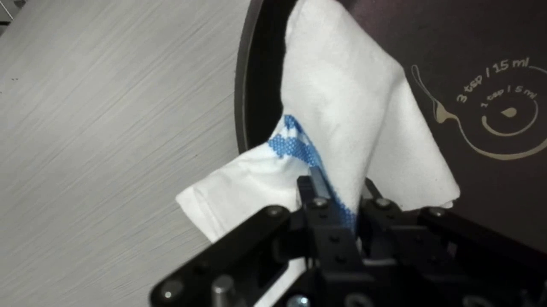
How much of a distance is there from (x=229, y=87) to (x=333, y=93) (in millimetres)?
109

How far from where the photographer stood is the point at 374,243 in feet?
0.381

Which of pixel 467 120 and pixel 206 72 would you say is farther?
pixel 206 72

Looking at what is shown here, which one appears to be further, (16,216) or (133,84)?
(16,216)

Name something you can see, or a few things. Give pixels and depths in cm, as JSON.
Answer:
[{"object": "pan", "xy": [491, 188], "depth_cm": 20.6}]

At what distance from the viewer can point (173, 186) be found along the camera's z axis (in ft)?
0.906

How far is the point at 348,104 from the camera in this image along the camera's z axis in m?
0.148

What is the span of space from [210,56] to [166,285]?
184mm

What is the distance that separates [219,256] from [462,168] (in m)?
0.180

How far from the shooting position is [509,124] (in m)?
0.192

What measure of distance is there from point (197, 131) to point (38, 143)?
17.1 cm

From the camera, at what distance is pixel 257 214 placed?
0.121 metres

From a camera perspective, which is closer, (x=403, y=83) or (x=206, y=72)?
(x=403, y=83)

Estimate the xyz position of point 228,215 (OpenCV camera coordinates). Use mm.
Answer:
(-28, 36, 188)

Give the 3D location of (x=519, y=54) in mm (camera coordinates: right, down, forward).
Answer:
(141, -58, 181)

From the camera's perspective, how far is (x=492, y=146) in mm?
199

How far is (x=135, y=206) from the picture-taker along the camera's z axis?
29.3 centimetres

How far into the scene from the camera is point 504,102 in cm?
19.0
